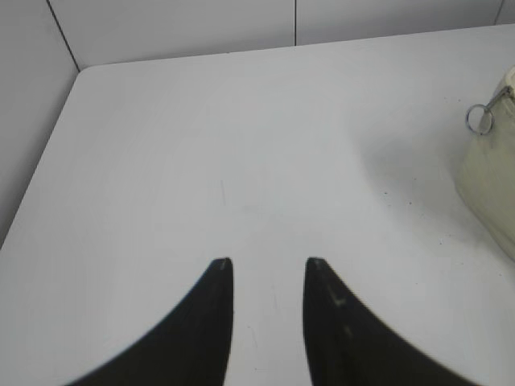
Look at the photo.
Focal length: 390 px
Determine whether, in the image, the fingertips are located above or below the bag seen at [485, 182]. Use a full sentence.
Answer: The fingertips appear below the bag seen at [485, 182] in the image.
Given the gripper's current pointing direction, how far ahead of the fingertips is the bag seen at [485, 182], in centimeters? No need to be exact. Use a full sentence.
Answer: The approach depth from the fingertips to the bag seen at [485, 182] is about 27 centimeters.
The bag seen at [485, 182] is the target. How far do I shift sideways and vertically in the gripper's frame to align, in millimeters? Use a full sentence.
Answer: In the gripper's frame, pointing the fingers straight at the bag seen at [485, 182] calls for a shift of 221 millimeters to the right and 69 millimeters down.
